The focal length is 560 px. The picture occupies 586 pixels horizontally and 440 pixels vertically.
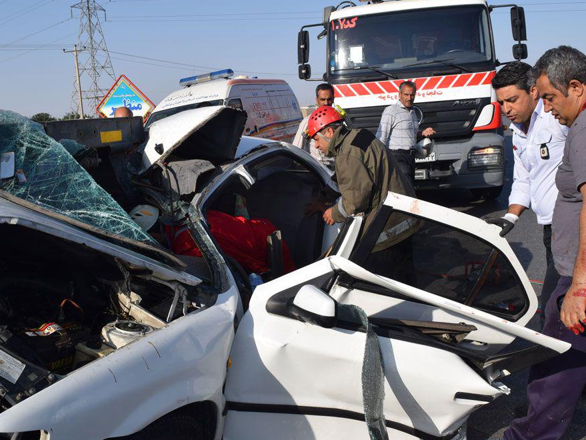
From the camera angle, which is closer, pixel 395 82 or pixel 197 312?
pixel 197 312

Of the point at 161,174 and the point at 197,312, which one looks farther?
the point at 161,174

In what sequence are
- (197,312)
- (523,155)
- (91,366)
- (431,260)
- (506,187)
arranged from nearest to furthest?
1. (91,366)
2. (197,312)
3. (431,260)
4. (523,155)
5. (506,187)

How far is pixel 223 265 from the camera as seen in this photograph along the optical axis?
2785 mm

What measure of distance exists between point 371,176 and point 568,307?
168 cm

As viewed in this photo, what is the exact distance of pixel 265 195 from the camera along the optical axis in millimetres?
4722

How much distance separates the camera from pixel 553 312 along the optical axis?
9.13 feet

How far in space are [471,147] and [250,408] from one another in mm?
6048

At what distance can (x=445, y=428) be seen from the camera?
264cm

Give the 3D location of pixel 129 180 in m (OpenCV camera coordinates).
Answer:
(-1.12, -0.27, 3.79)

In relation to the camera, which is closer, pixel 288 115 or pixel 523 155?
pixel 523 155

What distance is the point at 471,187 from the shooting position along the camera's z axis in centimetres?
798

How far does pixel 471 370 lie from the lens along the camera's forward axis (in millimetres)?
2577

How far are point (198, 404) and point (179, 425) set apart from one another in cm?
15

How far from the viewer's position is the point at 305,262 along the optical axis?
13.8ft

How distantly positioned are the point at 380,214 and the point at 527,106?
137 centimetres

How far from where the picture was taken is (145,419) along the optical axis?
2.03 meters

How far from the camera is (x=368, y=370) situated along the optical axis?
2439mm

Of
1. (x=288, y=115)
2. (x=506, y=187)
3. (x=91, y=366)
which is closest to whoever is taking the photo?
(x=91, y=366)

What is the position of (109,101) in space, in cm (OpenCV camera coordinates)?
(-420, -271, 1268)

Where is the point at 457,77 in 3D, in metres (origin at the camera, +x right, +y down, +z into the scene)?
(2.18, -1.90, 7.66)

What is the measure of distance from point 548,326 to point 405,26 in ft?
19.2

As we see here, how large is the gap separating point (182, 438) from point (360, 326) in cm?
87
